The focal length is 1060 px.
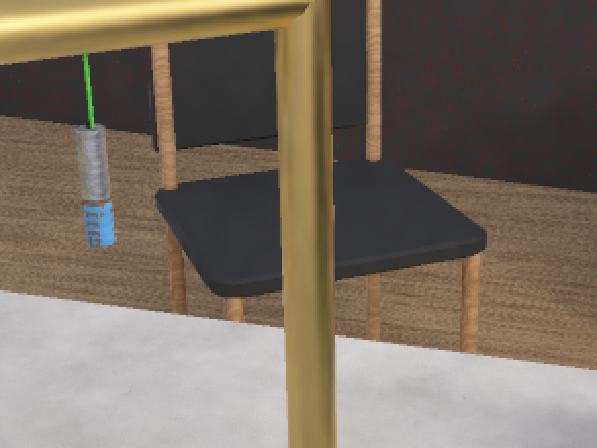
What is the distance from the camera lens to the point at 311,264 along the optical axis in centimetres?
41.8

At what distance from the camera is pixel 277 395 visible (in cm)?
64.5

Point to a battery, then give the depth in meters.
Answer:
(95, 185), 0.372 meters

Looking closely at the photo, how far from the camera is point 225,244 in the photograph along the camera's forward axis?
1.58 metres

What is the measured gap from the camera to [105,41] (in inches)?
13.82
